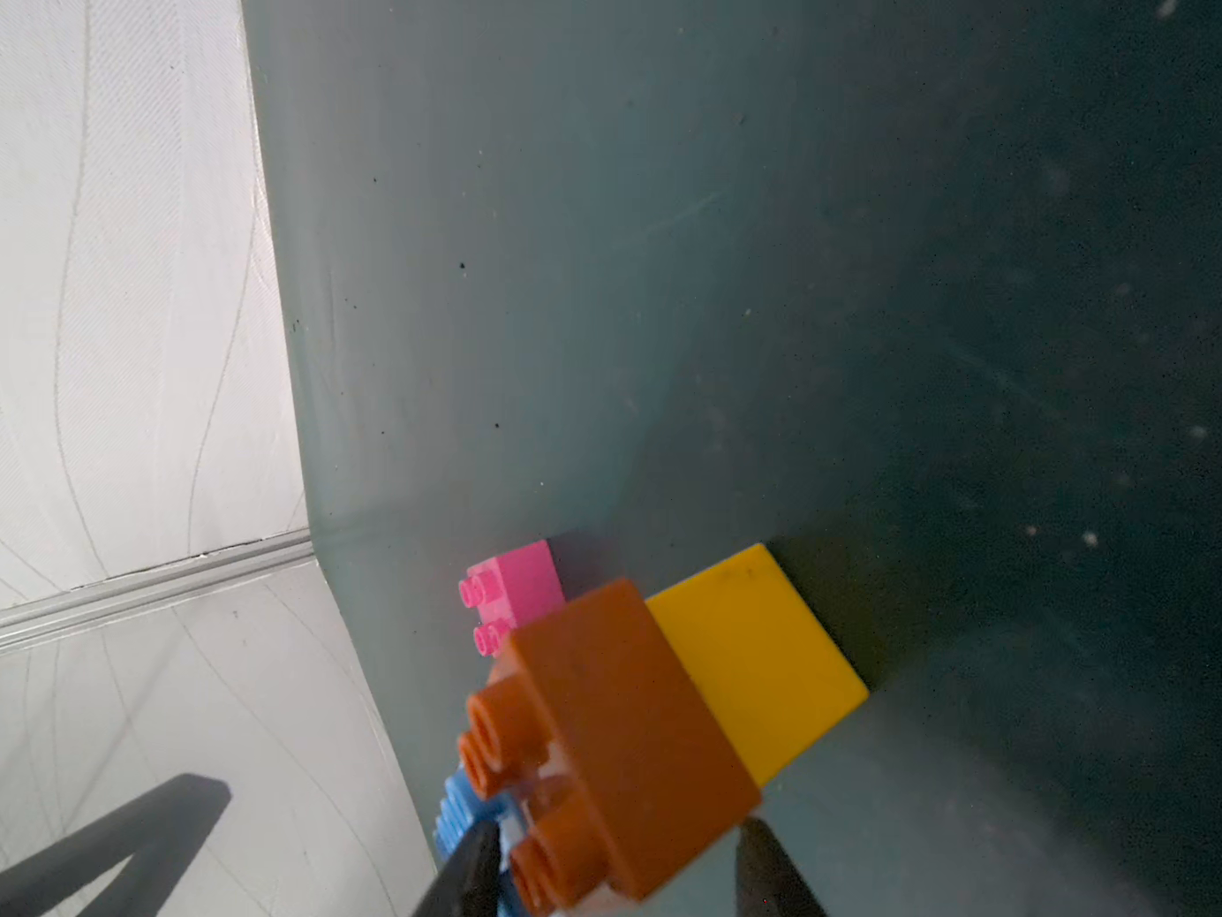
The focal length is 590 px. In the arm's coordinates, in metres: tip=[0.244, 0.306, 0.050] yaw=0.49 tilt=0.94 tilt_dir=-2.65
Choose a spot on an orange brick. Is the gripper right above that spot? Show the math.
Orange brick: pixel (614, 734)
Going straight down, the gripper lands at: (606, 860)
Offset right in the image ≈ 0.000 m
Offset up in the image ≈ 0.026 m
Image right, in the arm's axes = (cos(yaw), sin(yaw)) = (cos(0.49), sin(0.49)) = (0.882, 0.471)
Image up, in the arm's axes = (-sin(yaw), cos(yaw)) = (-0.471, 0.882)
Move = offset right · image right + offset up · image up = 0.000 · (0.882, 0.471) + 0.026 · (-0.471, 0.882) = (-0.012, 0.023) m
Goal = tip + move = (0.244, 0.306) + (-0.012, 0.023) = (0.232, 0.329) m
Length of the move = √((-0.012)² + 0.023²) = 0.026 m
Lined up (within 0.02 m)? 0.026 ≥ 0.02, so no
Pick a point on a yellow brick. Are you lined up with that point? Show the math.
Yellow brick: pixel (751, 661)
Going straight down, the gripper lands at: (606, 860)
Offset right in the image ≈ 0.000 m
Offset up in the image ≈ 0.023 m
Image right, in the arm's axes = (cos(yaw), sin(yaw)) = (cos(0.49), sin(0.49)) = (0.882, 0.471)
Image up, in the arm's axes = (-sin(yaw), cos(yaw)) = (-0.471, 0.882)
Move = offset right · image right + offset up · image up = 0.000 · (0.882, 0.471) + 0.023 · (-0.471, 0.882) = (-0.011, 0.020) m
Goal = tip + move = (0.244, 0.306) + (-0.011, 0.020) = (0.233, 0.326) m
Length of the move = √((-0.011)² + 0.020²) = 0.023 m
Lined up (within 0.02 m)? 0.023 ≥ 0.02, so no
